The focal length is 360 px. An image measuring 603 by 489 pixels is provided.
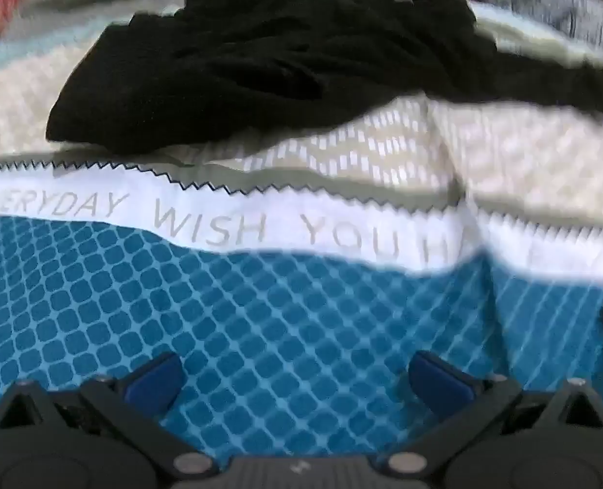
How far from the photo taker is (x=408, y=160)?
0.215 m

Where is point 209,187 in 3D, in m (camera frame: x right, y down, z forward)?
(-0.050, -0.031, 0.191)

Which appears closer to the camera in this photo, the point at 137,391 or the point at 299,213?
the point at 137,391

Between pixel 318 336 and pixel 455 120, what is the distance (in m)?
0.204

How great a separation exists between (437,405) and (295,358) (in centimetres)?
5.9

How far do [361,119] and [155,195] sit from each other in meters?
0.145

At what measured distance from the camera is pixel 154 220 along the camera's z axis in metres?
0.174

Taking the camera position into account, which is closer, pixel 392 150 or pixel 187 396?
pixel 187 396

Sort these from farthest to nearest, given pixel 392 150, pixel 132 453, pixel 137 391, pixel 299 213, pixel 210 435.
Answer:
pixel 392 150
pixel 299 213
pixel 210 435
pixel 137 391
pixel 132 453

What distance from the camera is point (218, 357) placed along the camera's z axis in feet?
0.446

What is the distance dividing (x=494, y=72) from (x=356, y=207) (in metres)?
0.211

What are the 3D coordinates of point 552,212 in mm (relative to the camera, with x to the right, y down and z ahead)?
(163, -23, 194)

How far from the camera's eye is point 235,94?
19.7 centimetres

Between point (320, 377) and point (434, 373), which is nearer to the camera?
point (434, 373)

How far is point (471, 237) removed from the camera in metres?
0.176

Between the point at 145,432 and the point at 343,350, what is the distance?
0.093m

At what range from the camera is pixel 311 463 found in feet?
0.184

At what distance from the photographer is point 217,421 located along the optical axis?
121 millimetres

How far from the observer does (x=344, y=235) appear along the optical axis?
0.177 m

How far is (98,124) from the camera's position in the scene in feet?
0.632

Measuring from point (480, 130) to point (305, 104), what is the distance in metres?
0.137

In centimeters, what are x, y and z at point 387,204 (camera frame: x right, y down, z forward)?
(4.7, -2.2, 19.2)

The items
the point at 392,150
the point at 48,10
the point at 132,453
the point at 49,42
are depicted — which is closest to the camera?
the point at 132,453
